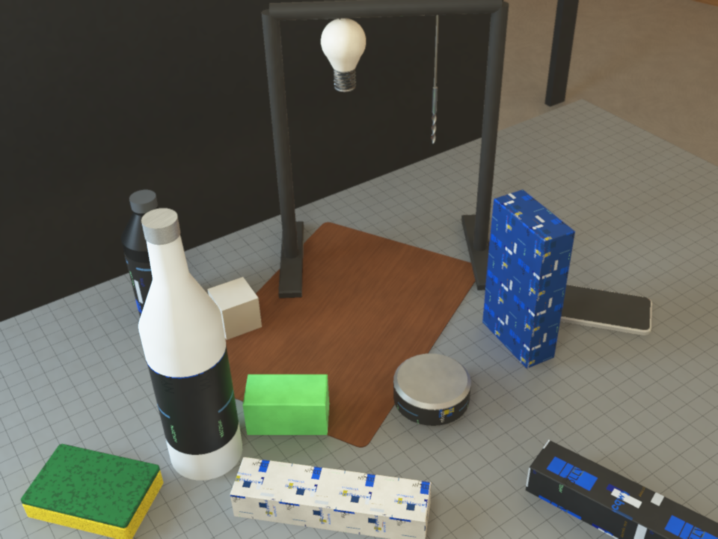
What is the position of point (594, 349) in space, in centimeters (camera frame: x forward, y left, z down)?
(100.8, -28.1, 9.5)

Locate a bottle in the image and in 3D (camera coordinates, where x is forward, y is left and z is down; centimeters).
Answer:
(187,358), at (76.4, 15.6, 8.1)

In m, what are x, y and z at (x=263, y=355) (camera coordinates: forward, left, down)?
(1.009, 0.114, 0.103)

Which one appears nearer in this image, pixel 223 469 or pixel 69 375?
pixel 223 469

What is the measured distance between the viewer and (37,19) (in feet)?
3.742

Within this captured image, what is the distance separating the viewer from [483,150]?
1.050 metres

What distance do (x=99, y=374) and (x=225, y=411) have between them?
0.238 m

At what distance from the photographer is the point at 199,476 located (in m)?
0.865

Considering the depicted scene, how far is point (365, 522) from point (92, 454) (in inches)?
11.43

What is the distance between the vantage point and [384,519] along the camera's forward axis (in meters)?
0.790

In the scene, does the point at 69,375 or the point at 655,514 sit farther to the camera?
the point at 69,375

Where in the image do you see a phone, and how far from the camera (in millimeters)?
(607, 310), 1051 millimeters

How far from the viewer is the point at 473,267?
1118 millimetres

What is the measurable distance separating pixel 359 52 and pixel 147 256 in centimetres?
33.9

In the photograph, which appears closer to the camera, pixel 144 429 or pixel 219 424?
pixel 219 424

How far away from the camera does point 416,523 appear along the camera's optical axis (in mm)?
786

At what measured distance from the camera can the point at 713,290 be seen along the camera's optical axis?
108.9cm

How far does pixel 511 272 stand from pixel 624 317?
0.188 m

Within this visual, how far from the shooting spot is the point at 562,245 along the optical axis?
888 mm
